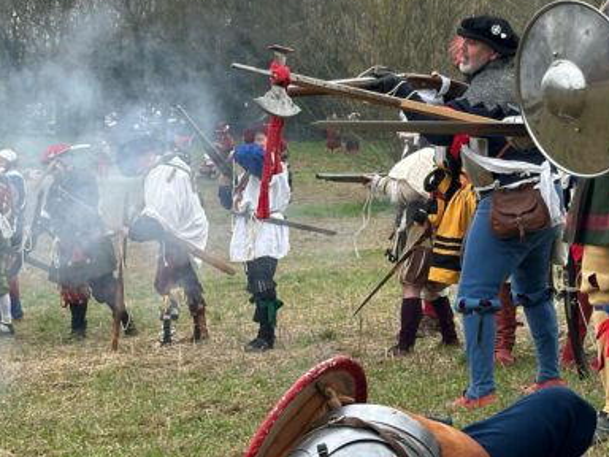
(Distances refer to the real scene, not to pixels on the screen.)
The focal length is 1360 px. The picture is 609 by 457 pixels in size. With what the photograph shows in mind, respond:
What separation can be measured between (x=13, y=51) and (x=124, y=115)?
7.76 m

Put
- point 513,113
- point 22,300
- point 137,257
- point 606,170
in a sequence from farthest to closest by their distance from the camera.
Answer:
point 137,257
point 22,300
point 513,113
point 606,170

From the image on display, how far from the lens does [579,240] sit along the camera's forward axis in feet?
15.1

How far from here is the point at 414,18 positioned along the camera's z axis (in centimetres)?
2164

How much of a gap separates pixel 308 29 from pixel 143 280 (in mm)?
15164

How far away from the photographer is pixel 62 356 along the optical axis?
392 inches

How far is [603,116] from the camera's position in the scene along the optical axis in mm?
3262

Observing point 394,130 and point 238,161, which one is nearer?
point 394,130

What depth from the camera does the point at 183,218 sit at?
34.5 feet

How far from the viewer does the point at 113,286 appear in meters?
11.3

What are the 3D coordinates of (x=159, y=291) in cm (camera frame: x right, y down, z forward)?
(-113, 49, 1054)

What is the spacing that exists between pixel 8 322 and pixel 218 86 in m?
18.7

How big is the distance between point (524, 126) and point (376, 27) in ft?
59.9

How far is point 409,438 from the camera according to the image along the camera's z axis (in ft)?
12.5

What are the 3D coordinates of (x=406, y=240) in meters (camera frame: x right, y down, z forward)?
(0.68, 0.08, 9.13)

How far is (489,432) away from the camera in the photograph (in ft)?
13.6

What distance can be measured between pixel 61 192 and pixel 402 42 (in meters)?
11.0

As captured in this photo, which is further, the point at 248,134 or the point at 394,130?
the point at 248,134

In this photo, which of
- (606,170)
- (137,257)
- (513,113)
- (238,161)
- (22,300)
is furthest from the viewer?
(137,257)

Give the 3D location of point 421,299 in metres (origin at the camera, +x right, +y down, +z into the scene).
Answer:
(0.74, 0.44, 8.64)

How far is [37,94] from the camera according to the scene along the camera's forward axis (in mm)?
21550

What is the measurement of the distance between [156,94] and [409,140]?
14.6 metres

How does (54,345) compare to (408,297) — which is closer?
(408,297)
